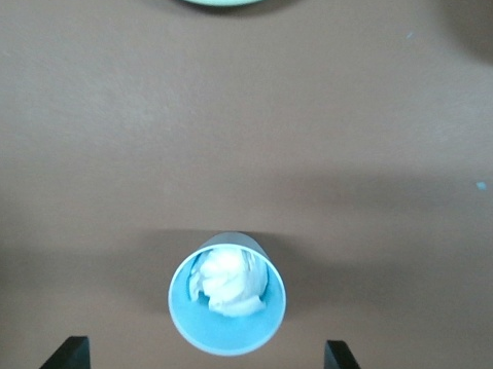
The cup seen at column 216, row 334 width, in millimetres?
approx. 86 mm
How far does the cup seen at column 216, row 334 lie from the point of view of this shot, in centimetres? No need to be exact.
approx. 28 cm
